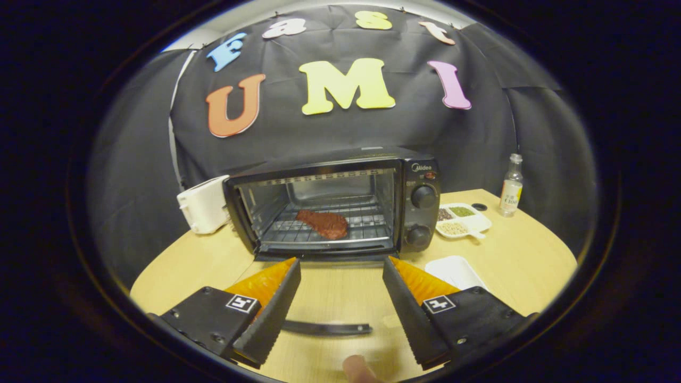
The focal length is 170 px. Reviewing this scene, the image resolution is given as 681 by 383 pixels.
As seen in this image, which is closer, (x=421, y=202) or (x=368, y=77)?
(x=421, y=202)

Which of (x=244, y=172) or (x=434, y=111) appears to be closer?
(x=244, y=172)

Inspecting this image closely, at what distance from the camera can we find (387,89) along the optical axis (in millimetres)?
524

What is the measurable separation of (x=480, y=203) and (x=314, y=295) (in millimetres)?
540

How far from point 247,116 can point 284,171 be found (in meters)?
0.533

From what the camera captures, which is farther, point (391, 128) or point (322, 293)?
point (391, 128)

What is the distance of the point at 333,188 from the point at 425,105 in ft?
1.711

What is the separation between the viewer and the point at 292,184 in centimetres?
45.6

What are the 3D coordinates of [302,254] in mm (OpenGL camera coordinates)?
(-75, -121, -279)

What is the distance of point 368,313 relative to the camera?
17.7 centimetres

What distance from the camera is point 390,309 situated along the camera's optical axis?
179 millimetres

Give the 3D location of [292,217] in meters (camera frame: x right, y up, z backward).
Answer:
(-0.121, -0.060, -0.376)

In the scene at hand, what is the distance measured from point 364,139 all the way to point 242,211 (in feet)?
1.591

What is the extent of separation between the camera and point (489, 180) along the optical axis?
0.635m

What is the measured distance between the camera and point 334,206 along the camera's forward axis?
0.425 meters

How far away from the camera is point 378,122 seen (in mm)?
564

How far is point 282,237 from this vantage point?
0.305m

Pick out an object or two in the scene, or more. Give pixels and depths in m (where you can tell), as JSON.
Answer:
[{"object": "black toaster oven", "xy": [423, 183], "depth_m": 0.215}, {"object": "white toaster", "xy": [204, 205], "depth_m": 0.378}, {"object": "wire rack", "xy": [367, 226]}, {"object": "wooden table", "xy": [524, 255]}, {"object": "white tray", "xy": [455, 271], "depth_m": 0.197}, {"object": "food", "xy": [322, 223], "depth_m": 0.315}]
